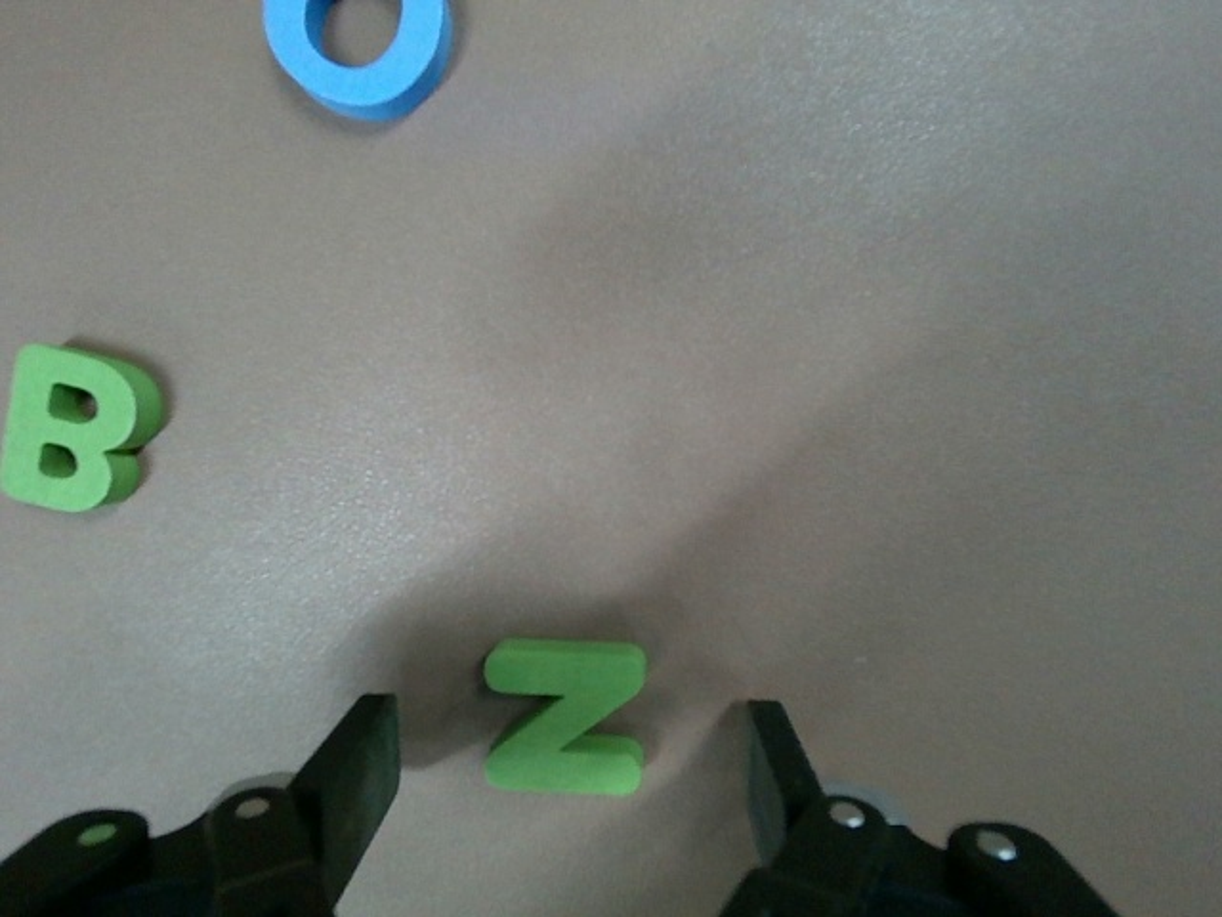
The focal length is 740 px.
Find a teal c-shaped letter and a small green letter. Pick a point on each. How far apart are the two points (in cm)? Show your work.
Teal c-shaped letter: at (384, 90), depth ≈ 13.3 cm
Small green letter: at (83, 409), depth ≈ 14.8 cm
Difference in the image plane ≈ 8.7 cm
Depth difference = 14.8 − 13.3 = 1.5 cm
Straight-line distance = √(difference in the image plane² + depth difference²) = √(8.7² + 1.5²) = 8.8 cm
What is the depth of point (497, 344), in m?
0.146
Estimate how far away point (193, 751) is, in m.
0.158
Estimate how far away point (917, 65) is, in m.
0.138
